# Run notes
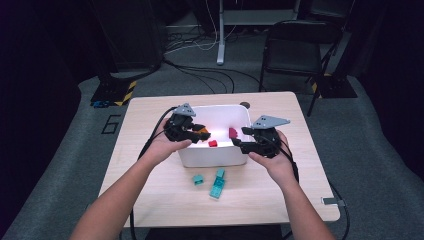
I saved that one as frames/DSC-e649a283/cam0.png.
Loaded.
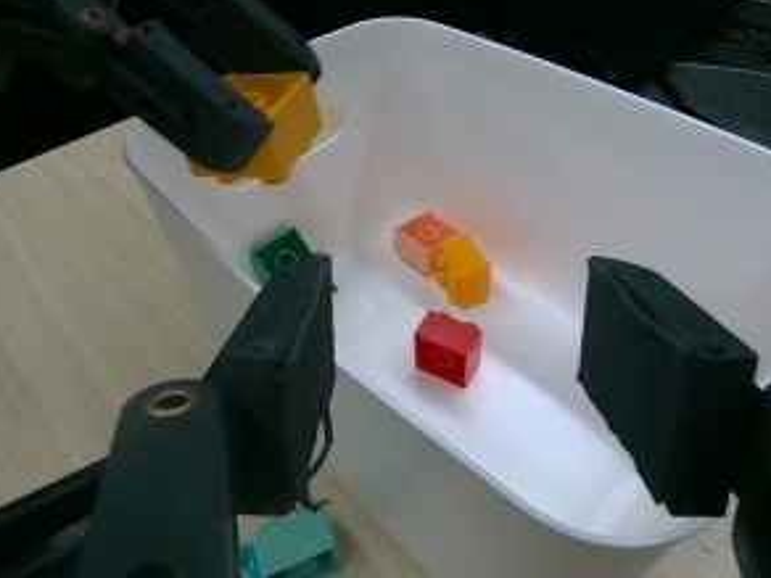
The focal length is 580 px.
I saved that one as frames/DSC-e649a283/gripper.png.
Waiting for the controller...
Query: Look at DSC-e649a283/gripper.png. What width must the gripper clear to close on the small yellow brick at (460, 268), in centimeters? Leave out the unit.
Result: 3.5
